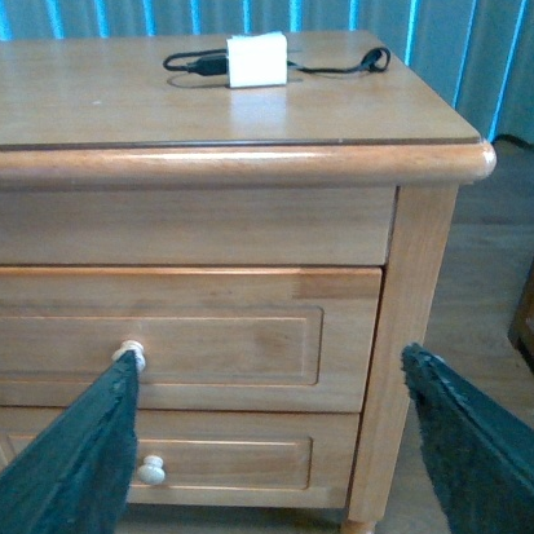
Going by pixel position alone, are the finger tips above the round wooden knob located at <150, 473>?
Yes.
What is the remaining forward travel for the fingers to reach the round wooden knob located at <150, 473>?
It's 23.1 cm.
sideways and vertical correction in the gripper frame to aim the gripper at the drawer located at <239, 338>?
To line the gripper up with the drawer located at <239, 338> in its own frame, it should move 0.3 cm to the right and 18.7 cm down.
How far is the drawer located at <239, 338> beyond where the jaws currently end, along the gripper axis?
Close to 23.1 cm.
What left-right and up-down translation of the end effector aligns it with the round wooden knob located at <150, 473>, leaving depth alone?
Move 7.7 cm to the left and 35.0 cm down to align with the round wooden knob located at <150, 473>.
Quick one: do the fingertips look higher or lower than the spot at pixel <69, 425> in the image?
In the image, the fingertips appear higher than the spot at pixel <69, 425>.
